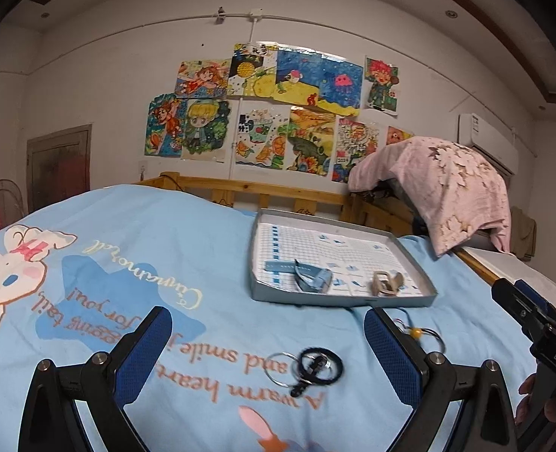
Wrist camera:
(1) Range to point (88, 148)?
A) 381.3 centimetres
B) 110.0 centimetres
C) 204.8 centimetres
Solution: B
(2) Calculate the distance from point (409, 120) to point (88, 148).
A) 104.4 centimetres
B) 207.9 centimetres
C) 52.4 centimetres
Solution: B
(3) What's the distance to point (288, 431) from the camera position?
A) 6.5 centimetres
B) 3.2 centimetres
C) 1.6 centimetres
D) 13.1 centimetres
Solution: D
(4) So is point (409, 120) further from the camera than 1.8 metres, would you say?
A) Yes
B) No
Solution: B
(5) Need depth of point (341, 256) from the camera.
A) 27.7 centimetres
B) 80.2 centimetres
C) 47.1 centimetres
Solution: C
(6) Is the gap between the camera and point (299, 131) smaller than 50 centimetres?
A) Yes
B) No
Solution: B
